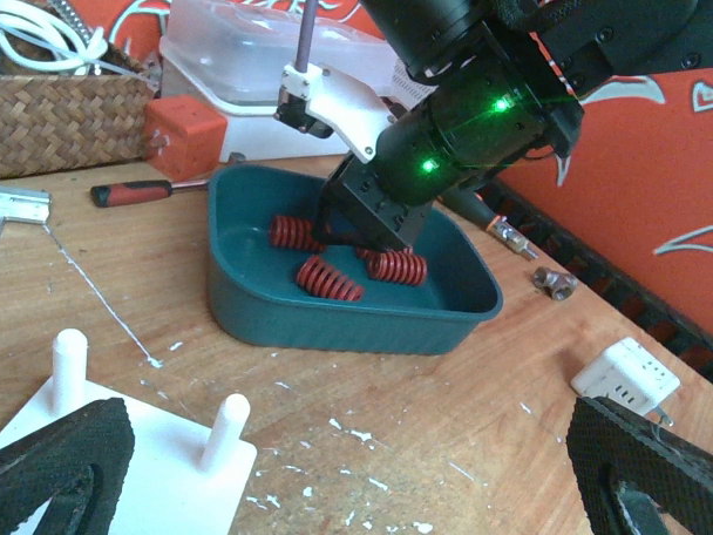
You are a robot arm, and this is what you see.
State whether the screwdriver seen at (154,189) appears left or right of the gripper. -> Left
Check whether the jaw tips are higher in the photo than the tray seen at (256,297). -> No
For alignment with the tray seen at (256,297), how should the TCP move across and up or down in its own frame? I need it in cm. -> Left: 5.9 centimetres; down: 7.5 centimetres
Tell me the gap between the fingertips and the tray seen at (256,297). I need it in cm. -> Around 20.2 centimetres
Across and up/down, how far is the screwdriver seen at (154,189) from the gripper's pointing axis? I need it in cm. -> Left: 17.4 centimetres; down: 4.7 centimetres
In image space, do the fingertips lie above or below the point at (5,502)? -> Above
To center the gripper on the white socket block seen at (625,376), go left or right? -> Right
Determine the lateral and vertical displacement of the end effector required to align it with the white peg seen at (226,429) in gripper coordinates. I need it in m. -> Left: 0.056 metres; down: 0.089 metres
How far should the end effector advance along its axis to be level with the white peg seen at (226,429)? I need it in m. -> Around 0.082 metres
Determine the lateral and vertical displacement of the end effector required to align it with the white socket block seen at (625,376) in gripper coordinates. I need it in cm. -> Right: 23.7 centimetres; down: 18.7 centimetres
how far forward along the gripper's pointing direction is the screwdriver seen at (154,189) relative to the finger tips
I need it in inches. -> Around 12.5 inches
